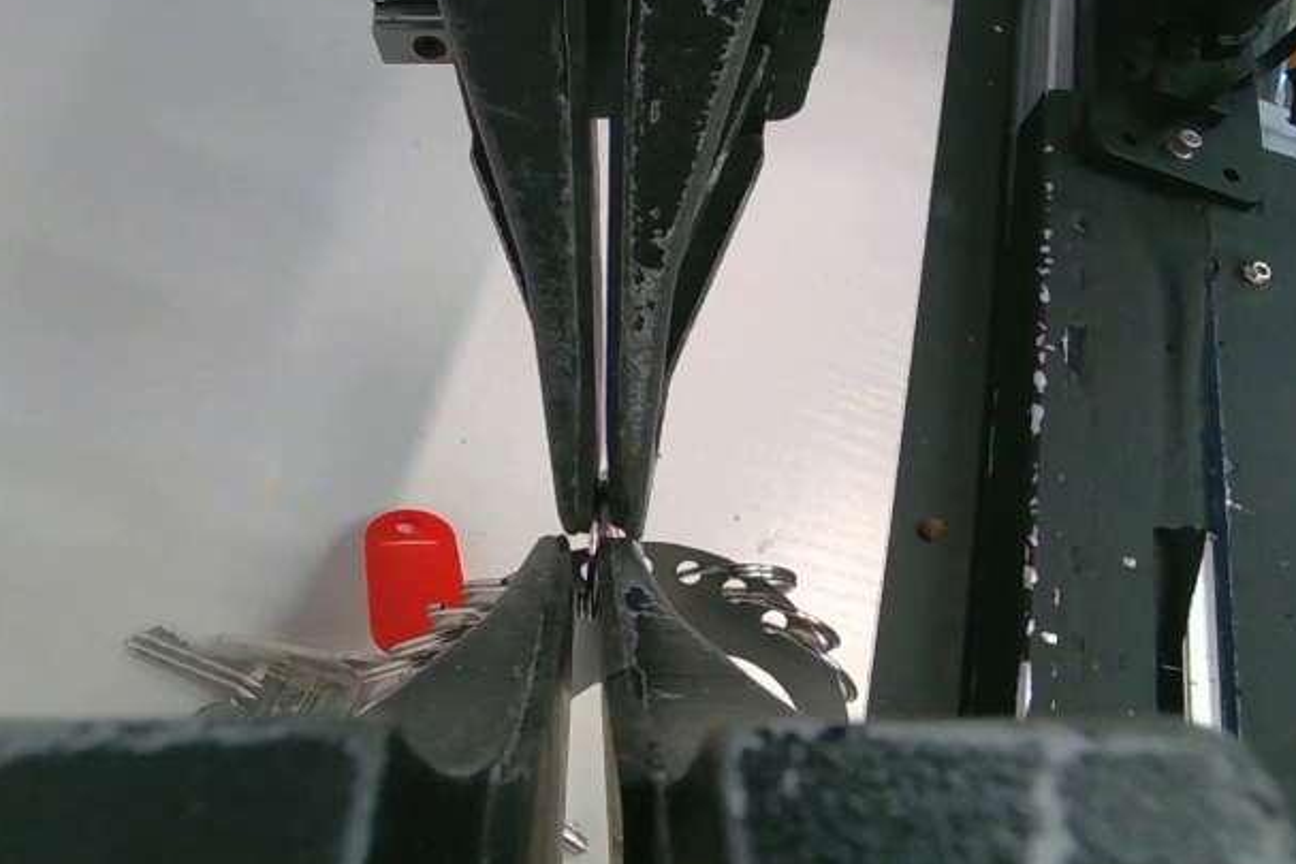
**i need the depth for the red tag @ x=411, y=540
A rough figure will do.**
0.22 meters

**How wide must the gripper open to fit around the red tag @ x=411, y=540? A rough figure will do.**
0.02 meters

